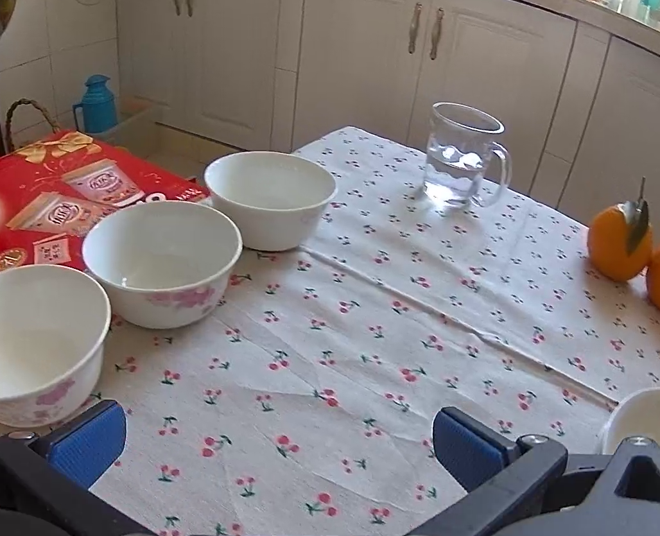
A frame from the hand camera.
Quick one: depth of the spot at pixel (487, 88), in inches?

43.7 in

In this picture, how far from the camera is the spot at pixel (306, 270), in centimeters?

38.5 cm

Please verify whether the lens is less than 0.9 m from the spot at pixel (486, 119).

Yes

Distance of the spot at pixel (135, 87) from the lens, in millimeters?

1701 mm

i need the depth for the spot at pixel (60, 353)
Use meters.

0.269 m

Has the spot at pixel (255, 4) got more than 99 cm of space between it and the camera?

Yes

